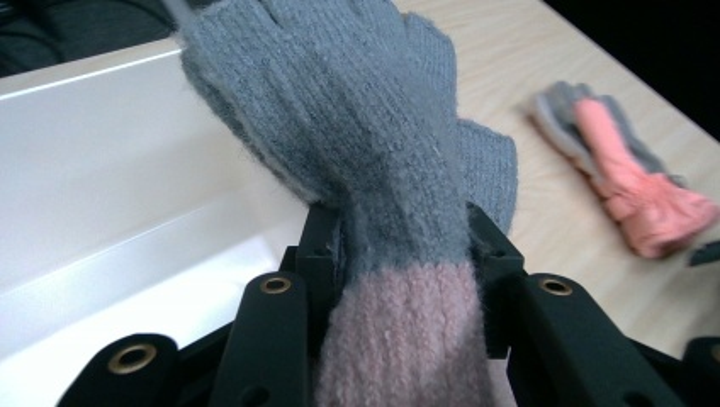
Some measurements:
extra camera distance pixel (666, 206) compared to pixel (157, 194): 80 mm
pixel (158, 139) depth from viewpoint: 225 mm
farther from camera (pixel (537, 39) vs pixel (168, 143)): Pixel (537, 39)
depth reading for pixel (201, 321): 265 mm
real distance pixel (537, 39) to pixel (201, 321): 544 mm
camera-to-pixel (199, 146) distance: 249 mm
